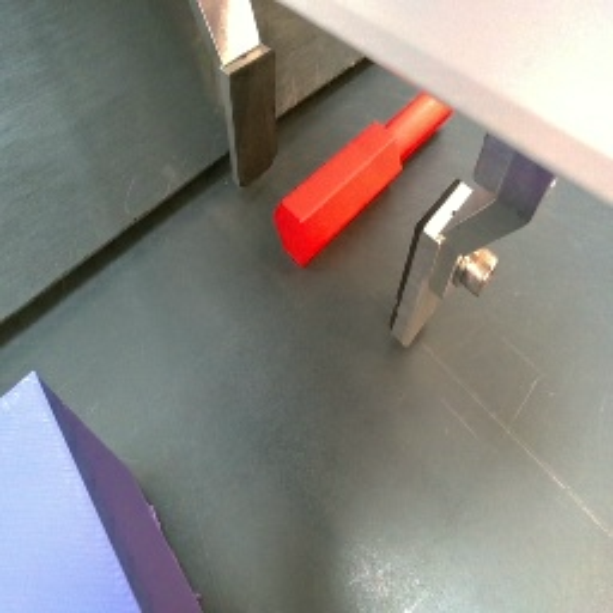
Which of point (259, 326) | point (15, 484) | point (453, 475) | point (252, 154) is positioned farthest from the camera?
point (252, 154)

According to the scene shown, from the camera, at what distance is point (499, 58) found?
0.061 m

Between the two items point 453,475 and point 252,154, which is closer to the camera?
point 453,475

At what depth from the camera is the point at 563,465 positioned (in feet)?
0.383

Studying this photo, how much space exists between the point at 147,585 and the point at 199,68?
154 mm

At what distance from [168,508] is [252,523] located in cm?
2.6

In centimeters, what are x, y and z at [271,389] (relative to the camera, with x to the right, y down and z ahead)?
(-1.0, 2.1, 13.1)

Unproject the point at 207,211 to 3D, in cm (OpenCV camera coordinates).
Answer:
(-4.2, -3.3, 17.0)

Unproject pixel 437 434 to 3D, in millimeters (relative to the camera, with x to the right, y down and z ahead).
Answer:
(45, 31, 122)

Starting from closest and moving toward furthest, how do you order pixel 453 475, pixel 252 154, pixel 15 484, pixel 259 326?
pixel 15 484
pixel 453 475
pixel 259 326
pixel 252 154

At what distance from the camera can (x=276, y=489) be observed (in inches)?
4.57

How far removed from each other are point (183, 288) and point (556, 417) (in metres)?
0.139

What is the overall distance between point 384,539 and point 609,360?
96mm

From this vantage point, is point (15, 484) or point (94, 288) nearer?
point (15, 484)

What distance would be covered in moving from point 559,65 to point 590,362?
0.106 metres

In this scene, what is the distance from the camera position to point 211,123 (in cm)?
16.9

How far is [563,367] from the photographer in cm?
13.1

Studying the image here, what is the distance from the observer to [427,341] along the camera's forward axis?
5.42 inches

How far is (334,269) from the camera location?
15.3cm

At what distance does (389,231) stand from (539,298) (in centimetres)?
6.1

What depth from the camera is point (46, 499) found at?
2.50 inches

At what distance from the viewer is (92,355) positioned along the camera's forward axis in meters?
0.139
